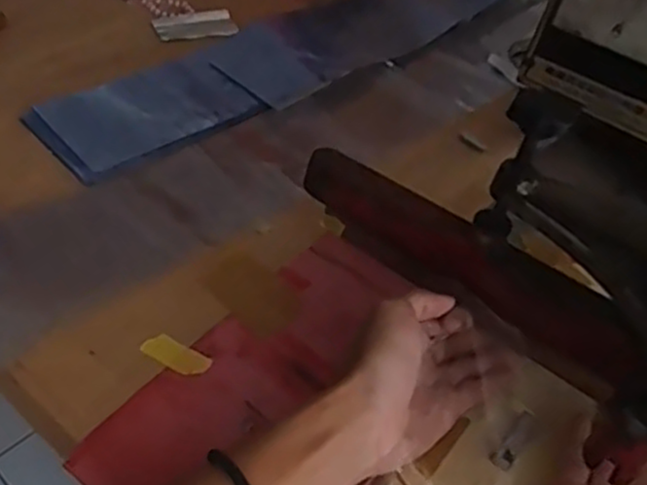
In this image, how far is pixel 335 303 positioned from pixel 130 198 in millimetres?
179

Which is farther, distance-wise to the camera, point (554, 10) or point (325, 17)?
point (325, 17)

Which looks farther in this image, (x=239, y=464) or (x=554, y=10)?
(x=554, y=10)

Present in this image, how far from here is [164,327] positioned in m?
0.483

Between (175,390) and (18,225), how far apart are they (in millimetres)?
183

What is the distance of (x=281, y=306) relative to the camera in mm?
520

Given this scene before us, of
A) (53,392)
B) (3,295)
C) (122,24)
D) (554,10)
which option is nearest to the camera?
(53,392)

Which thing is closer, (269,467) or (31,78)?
(269,467)

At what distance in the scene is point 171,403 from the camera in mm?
447

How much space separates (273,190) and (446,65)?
300 millimetres

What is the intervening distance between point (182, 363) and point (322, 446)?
121 mm

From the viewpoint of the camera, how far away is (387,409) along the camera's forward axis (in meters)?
0.403

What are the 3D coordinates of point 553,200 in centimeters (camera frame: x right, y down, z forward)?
(12.6, -2.4, 43.7)

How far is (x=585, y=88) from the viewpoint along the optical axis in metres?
0.672

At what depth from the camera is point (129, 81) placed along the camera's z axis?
670 mm

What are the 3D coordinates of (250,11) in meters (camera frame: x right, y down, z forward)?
(-0.086, -0.272, 0.851)

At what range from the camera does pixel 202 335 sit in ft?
1.598

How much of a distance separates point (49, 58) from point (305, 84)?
256 millimetres

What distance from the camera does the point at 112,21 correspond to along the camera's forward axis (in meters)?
0.757

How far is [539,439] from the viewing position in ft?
1.572

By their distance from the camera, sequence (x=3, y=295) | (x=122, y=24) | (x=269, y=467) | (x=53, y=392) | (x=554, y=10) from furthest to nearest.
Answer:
(x=122, y=24), (x=554, y=10), (x=3, y=295), (x=53, y=392), (x=269, y=467)

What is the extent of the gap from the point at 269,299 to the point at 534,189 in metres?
0.190

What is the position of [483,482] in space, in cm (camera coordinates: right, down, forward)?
(9.0, 13.9, 45.2)
